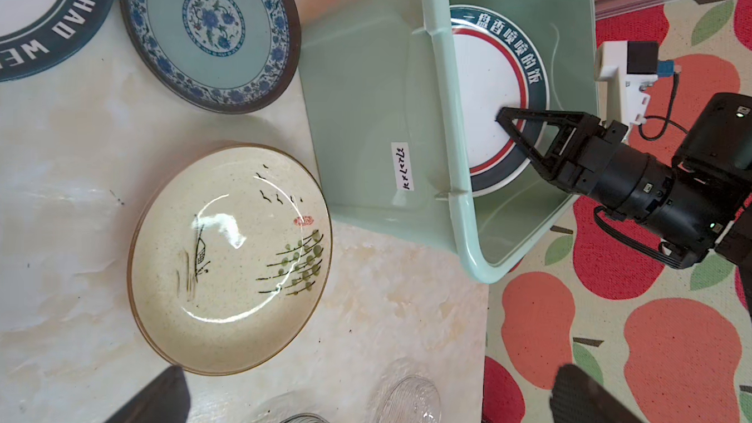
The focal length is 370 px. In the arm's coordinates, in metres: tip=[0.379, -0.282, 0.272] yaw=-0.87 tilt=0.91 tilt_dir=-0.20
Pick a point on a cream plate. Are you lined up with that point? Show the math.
Cream plate: pixel (230, 260)
Going straight down, the gripper lands at: (127, 262)
Gap right in the image ≈ 0.083 m
Gap up in the image ≈ -0.011 m
Image right, in the arm's axes = (cos(yaw), sin(yaw)) = (cos(-0.87), sin(-0.87)) = (0.645, -0.764)
Image up, in the arm's axes = (-sin(yaw), cos(yaw)) = (0.764, 0.645)
Move = gap right × image right + gap up × image up = 0.083 × (0.645, -0.764) + (-0.011) × (0.764, 0.645) = (0.045, -0.071) m
Goal = tip + move = (0.379, -0.282) + (0.045, -0.071) = (0.424, -0.353) m
Distance to move = √(0.045² + (-0.071)²) = 0.084 m
Lined up (within 0.02 m)? 0.084 ≥ 0.02, so no
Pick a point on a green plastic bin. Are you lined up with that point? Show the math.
Green plastic bin: pixel (378, 72)
Going straight down, the gripper lands at: (127, 262)
Gap right in the image ≈ 0.148 m
Gap up in the image ≈ 0.134 m
Image right, in the arm's axes = (cos(yaw), sin(yaw)) = (cos(-0.87), sin(-0.87)) = (0.645, -0.764)
Image up, in the arm's axes = (-sin(yaw), cos(yaw)) = (0.764, 0.645)
Move = gap right × image right + gap up × image up = 0.148 × (0.645, -0.764) + 0.134 × (0.764, 0.645) = (0.198, -0.027) m
Goal = tip + move = (0.379, -0.282) + (0.198, -0.027) = (0.577, -0.309) m
Distance to move = √(0.198² + (-0.027)²) = 0.200 m
Lined up (within 0.02 m)? 0.200 ≥ 0.02, so no
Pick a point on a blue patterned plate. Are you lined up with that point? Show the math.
Blue patterned plate: pixel (207, 3)
Going straight down, the gripper lands at: (127, 262)
Gap right in the image ≈ 0.058 m
Gap up in the image ≈ 0.194 m
Image right, in the arm's axes = (cos(yaw), sin(yaw)) = (cos(-0.87), sin(-0.87)) = (0.645, -0.764)
Image up, in the arm's axes = (-sin(yaw), cos(yaw)) = (0.764, 0.645)
Move = gap right × image right + gap up × image up = 0.058 × (0.645, -0.764) + 0.194 × (0.764, 0.645) = (0.186, 0.081) m
Goal = tip + move = (0.379, -0.282) + (0.186, 0.081) = (0.565, -0.201) m
Distance to move = √(0.186² + 0.081²) = 0.203 m
Lined up (within 0.02 m)? 0.203 ≥ 0.02, so no
